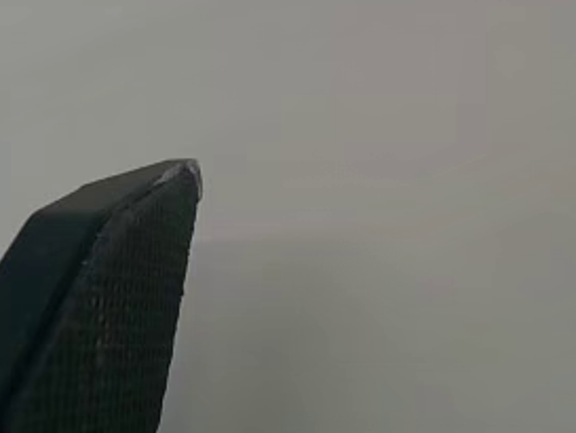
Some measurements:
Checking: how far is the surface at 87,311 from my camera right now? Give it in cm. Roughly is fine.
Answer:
Approx. 7 cm
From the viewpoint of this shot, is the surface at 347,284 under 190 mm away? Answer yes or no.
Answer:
Yes
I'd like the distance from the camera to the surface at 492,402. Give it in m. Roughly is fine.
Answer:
Approx. 0.10 m
